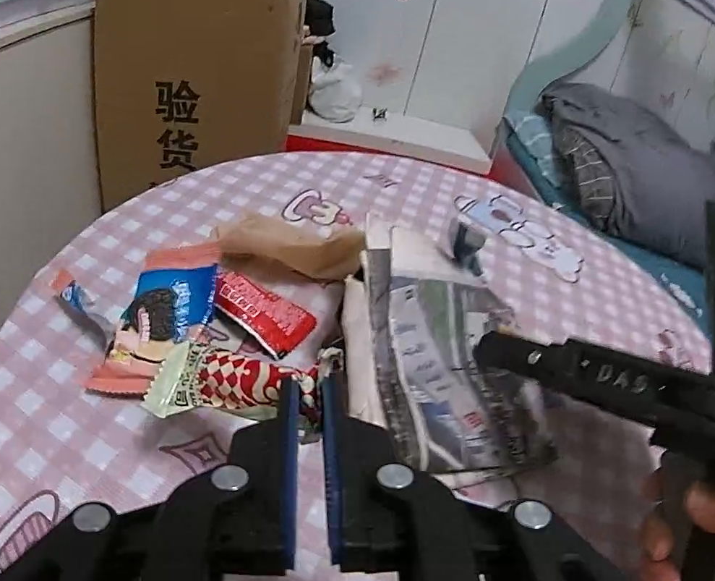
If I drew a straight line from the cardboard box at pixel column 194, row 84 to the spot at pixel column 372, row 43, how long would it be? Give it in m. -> The distance is about 0.821 m.
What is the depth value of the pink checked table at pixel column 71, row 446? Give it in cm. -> I'd estimate 15.8 cm.
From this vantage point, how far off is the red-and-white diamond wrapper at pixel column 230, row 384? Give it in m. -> Depth: 0.142 m.
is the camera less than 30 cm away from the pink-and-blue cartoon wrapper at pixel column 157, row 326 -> yes
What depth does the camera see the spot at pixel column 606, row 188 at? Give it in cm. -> It's about 104.6 cm away.
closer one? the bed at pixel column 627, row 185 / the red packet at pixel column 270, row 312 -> It looks like the red packet is nearer.
